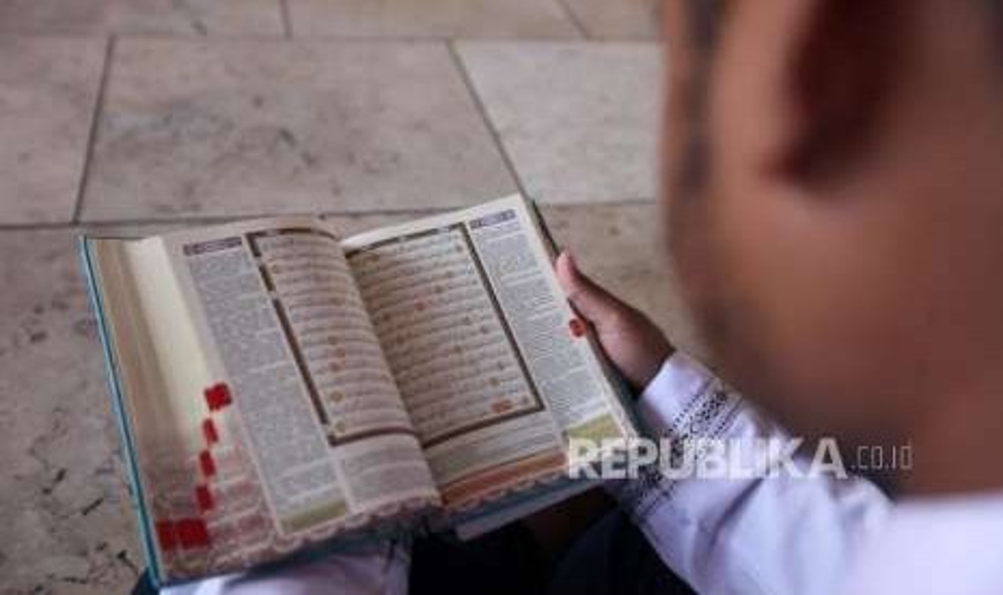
| larger physical object the open book or the book page at <279, 391> | open book |
